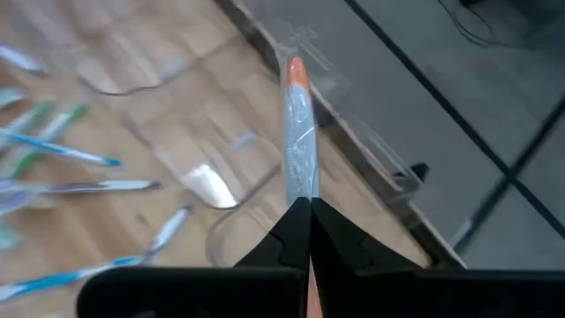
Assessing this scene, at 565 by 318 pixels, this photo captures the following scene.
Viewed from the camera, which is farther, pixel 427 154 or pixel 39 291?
pixel 427 154

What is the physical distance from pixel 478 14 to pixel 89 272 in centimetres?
301.3

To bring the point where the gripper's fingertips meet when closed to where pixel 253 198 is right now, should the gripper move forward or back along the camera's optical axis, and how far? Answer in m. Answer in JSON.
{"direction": "forward", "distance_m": 0.308}

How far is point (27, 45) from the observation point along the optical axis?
0.40 metres

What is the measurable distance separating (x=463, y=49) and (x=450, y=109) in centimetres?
58.0

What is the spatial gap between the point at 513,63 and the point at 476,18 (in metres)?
0.46

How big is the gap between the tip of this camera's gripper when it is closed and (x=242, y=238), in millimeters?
305

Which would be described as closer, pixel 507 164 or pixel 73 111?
pixel 73 111

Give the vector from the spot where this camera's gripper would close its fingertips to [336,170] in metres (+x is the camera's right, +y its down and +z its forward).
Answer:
(0.076, -0.002, 0.359)

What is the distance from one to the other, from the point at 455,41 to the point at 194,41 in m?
2.30

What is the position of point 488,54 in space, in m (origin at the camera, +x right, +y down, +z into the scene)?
(1.578, -0.816, 2.196)

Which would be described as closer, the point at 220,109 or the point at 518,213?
the point at 220,109

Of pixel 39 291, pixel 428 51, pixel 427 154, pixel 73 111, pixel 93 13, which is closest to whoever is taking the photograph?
pixel 39 291

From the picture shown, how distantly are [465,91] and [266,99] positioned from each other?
79.80 inches

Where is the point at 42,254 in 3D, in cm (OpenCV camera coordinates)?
(-27.6, 10.8, 32.7)

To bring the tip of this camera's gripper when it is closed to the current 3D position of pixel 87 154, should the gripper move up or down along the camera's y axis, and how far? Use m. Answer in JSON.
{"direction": "up", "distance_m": 0.027}

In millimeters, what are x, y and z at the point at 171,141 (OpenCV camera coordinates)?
(-160, -27, 412)

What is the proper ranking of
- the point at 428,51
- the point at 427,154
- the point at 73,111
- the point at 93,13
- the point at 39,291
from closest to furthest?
1. the point at 39,291
2. the point at 73,111
3. the point at 93,13
4. the point at 427,154
5. the point at 428,51

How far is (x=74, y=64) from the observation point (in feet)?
1.34

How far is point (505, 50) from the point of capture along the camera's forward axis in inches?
89.34

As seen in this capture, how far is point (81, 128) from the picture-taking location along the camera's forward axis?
0.38m

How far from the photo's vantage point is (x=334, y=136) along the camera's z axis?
0.48 m

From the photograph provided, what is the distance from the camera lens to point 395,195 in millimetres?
459

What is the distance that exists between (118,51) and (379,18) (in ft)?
6.57

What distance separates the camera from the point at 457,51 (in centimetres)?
210.7

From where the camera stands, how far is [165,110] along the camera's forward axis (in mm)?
425

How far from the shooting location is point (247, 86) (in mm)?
477
